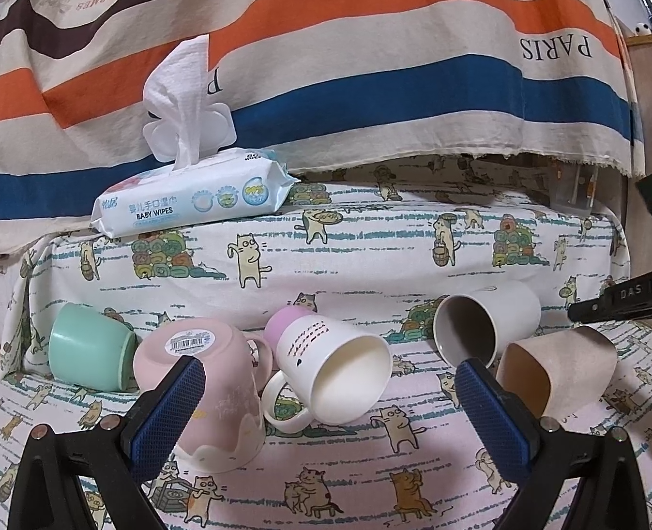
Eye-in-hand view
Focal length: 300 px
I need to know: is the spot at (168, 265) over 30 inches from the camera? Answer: no
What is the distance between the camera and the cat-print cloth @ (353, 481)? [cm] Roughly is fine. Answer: 16 centimetres
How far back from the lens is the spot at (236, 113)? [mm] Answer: 318 millimetres
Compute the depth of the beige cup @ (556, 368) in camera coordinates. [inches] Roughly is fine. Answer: 6 inches
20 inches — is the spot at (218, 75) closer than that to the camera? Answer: yes
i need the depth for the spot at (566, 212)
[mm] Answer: 325 millimetres
